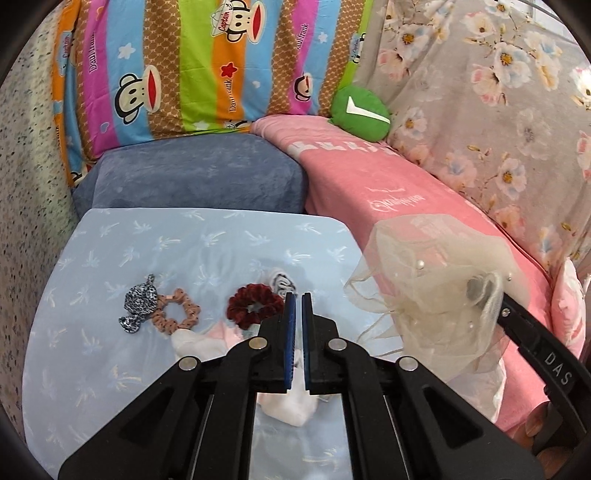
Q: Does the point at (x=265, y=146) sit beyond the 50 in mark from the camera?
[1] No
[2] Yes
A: [1] No
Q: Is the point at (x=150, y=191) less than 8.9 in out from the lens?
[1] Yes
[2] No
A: [2] No
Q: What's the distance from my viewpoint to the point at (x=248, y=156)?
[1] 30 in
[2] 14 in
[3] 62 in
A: [1] 30 in
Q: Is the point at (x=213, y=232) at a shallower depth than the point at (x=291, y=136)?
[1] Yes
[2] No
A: [1] Yes
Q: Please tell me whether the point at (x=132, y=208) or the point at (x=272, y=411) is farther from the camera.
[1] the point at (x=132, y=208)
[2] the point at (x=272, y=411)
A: [1] the point at (x=132, y=208)
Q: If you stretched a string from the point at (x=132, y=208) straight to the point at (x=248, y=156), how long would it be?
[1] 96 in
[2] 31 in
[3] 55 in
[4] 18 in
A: [4] 18 in
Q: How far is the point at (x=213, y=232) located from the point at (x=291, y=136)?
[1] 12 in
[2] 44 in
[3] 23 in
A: [3] 23 in
